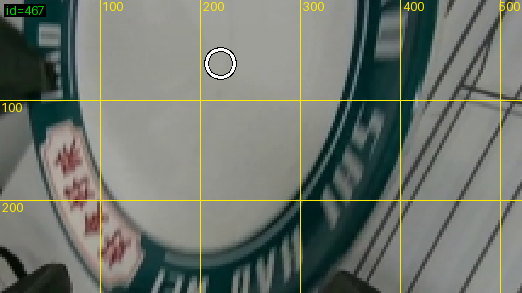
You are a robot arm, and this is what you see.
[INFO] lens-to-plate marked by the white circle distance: 6.3 inches
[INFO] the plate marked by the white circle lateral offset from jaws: right 0.3 inches
